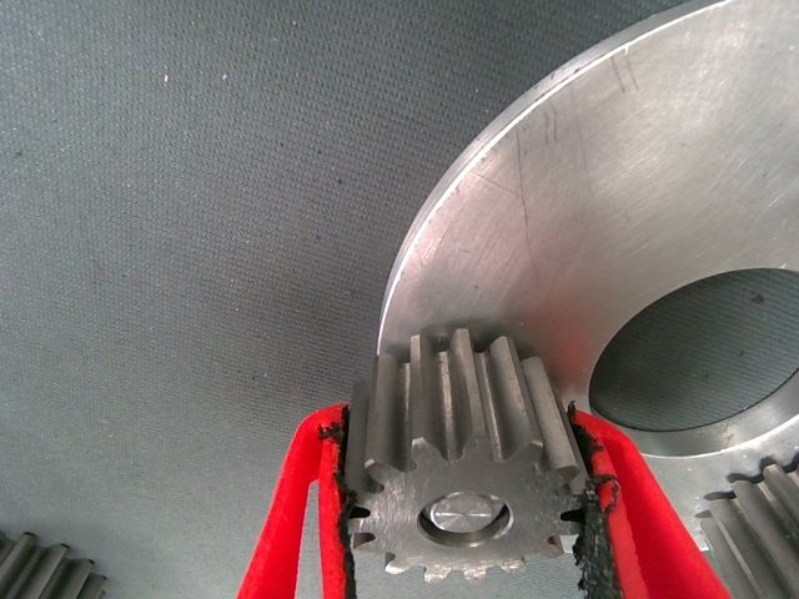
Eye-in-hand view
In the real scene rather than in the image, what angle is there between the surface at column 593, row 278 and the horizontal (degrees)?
2
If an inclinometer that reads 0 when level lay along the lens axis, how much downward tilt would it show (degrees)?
57
